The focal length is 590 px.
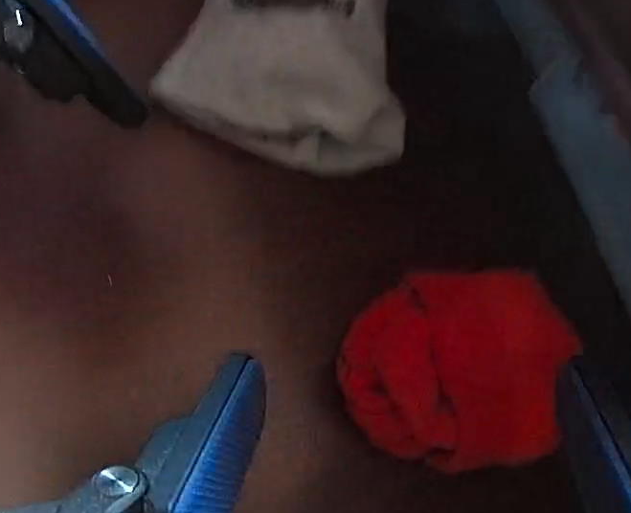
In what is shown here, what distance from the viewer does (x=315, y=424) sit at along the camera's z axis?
15.6 cm

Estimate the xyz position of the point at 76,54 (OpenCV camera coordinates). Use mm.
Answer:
(-59, -47, 127)

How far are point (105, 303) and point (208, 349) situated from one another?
0.101 feet

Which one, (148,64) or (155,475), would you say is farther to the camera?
(148,64)

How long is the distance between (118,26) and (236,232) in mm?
83

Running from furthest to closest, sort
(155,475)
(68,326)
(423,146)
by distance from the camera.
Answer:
(423,146) → (68,326) → (155,475)

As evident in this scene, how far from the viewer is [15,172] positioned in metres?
0.156

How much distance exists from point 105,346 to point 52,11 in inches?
3.34

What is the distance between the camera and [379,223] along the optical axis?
0.186 metres

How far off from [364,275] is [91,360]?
0.083m

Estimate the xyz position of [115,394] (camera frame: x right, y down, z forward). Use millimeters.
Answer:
(-53, 36, 145)

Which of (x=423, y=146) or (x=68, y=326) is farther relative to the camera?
(x=423, y=146)

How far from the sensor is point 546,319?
15.5 cm

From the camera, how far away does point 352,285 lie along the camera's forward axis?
175 mm

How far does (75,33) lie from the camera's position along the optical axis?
0.120 meters

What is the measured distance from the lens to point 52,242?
0.154m

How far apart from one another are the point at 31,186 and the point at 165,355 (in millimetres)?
63

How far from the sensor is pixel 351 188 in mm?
187

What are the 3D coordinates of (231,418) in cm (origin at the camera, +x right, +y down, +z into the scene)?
(-1.6, 2.9, 10.2)

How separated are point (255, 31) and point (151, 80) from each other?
0.119 ft

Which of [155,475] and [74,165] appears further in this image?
[74,165]

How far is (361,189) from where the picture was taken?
18.8 cm

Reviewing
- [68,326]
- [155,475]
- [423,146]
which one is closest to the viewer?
[155,475]
